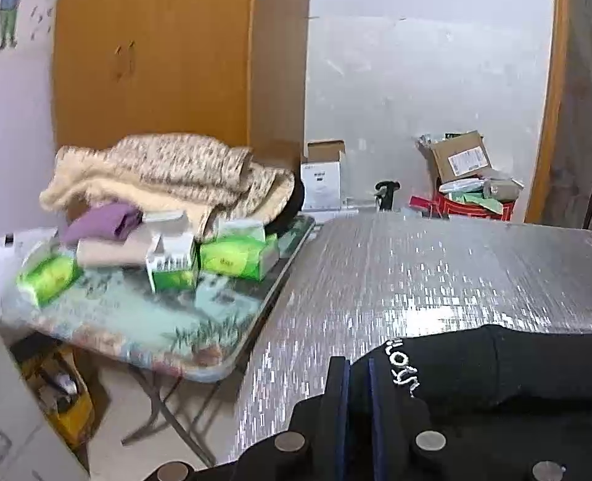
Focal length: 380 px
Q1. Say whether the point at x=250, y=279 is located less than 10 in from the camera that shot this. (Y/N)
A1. N

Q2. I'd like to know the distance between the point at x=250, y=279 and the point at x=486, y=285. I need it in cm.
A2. 42.7 cm

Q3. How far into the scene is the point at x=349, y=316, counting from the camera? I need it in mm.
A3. 382 mm

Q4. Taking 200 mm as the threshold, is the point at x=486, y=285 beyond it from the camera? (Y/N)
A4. Y

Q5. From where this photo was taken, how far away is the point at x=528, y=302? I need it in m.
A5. 0.372 m

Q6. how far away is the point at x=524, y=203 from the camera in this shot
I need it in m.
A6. 1.337 m

